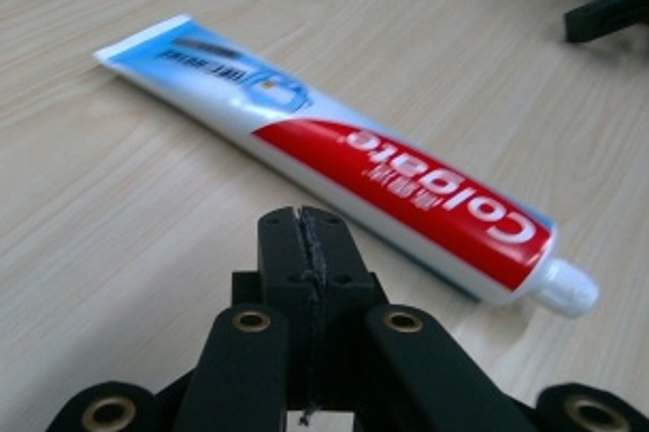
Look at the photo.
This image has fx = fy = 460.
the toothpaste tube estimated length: 21 cm
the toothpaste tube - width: 3 cm
